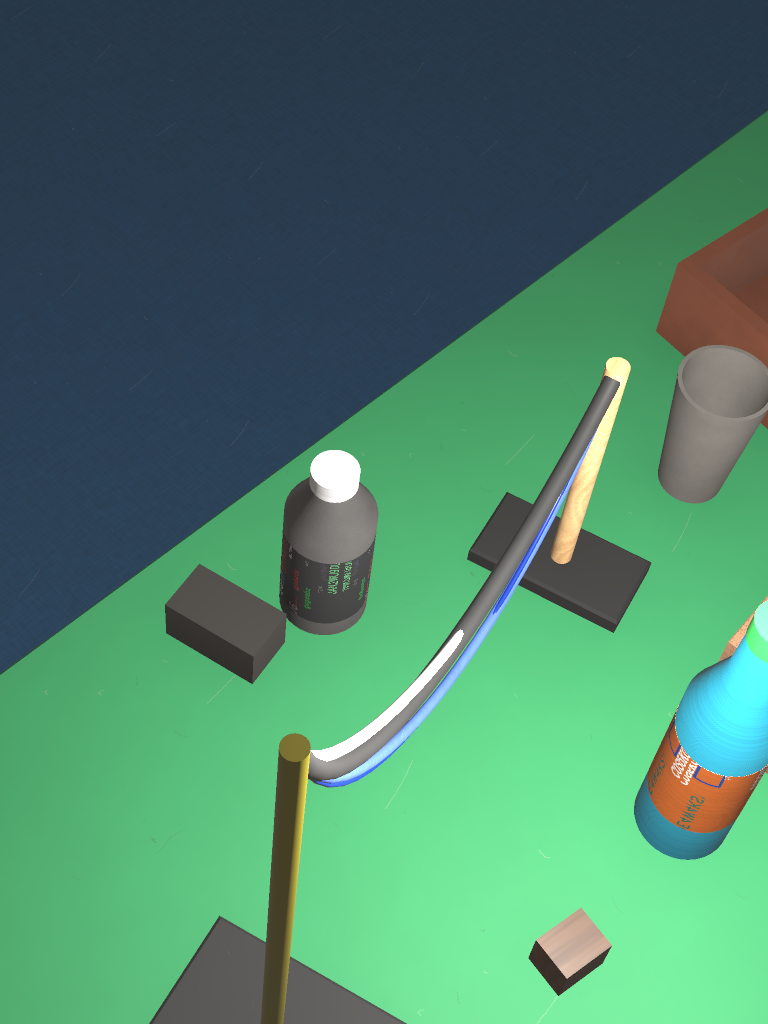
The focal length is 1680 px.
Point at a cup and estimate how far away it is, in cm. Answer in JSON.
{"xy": [703, 434], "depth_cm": 111.6}
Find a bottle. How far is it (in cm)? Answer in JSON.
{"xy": [327, 546], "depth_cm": 101.9}
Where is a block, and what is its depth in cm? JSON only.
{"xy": [225, 623], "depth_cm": 106.0}
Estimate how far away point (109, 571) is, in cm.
183.9
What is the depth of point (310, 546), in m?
1.021
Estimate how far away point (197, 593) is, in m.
1.071
